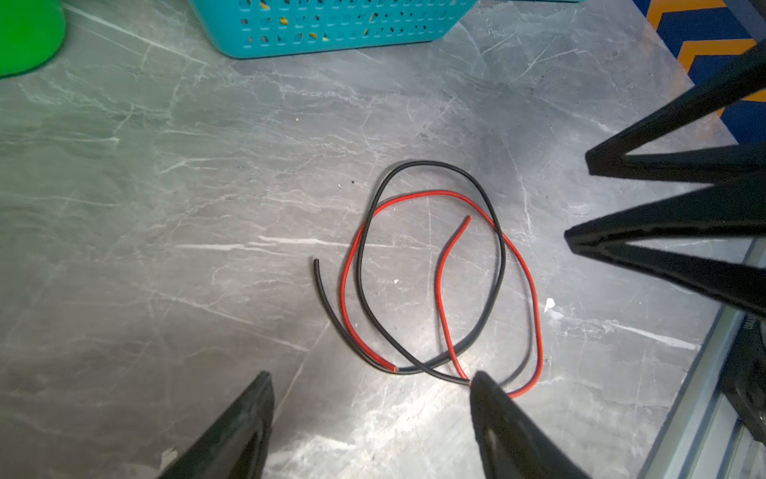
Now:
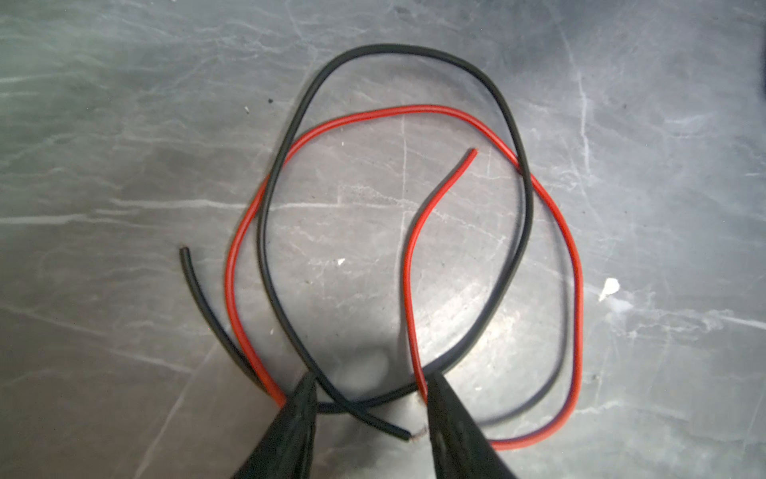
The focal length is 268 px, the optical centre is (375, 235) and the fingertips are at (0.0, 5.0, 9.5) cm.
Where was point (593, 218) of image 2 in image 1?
[536, 261]
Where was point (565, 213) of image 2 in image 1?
[523, 258]
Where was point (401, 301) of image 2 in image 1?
[435, 307]
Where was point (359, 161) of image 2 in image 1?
[404, 220]
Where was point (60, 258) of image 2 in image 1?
[226, 272]
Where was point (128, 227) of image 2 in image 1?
[269, 254]
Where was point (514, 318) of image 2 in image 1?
[497, 321]
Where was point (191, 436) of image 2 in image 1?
[307, 395]
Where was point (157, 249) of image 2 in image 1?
[286, 268]
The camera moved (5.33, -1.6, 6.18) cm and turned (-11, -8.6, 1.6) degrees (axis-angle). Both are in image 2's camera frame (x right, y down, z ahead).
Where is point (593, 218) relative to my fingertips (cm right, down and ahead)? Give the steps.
Match in image 1: (536, 261)
Lens distortion: small, but non-square pixels can throw off triangulation
Estimated depth: about 12.8 cm
Right of the camera = (x - centre x) * depth / focal length = (593 - 375) * 12.8 / 268 = 10.4 cm
Down from the camera = (y - centre y) * depth / focal length = (218 - 235) * 12.8 / 268 = -0.8 cm
From the fingertips = (right, down, depth) - fingertips = (10.4, -0.8, 12.8) - (0.0, 5.0, 9.5) = (10.4, -5.8, 3.3) cm
If I closed now, would that point be between the fingertips? no
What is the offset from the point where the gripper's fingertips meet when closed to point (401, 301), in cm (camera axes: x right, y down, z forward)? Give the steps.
Match in image 1: (435, 307)
Lens distortion: small
With the camera's turn undone = (435, 307) rotated by (11, 8.6, -1.6) degrees = (478, 254)
Parallax in x = 478 - 401 = 77 px
Pixels from centre = 478 - 375 = 103 px
Depth = (focal length * move right - pixels from centre * move ahead) / parallax = (268 * 5.33 - 103 * 6.18) / 77 = (1428.44 - 636.54) / 77 = 791.9 / 77 = 10.3 cm
Right of the camera = (x - centre x) * depth / focal length = (401 - 375) * 10.3 / 268 = 1.0 cm
Down from the camera = (y - centre y) * depth / focal length = (301 - 235) * 10.3 / 268 = 2.5 cm
From the fingertips = (right, down, depth) - fingertips = (1.0, 2.5, 10.3) - (0.0, 5.0, 9.5) = (1.0, -2.5, 0.8) cm
If I closed now, would that point be between the fingertips? no
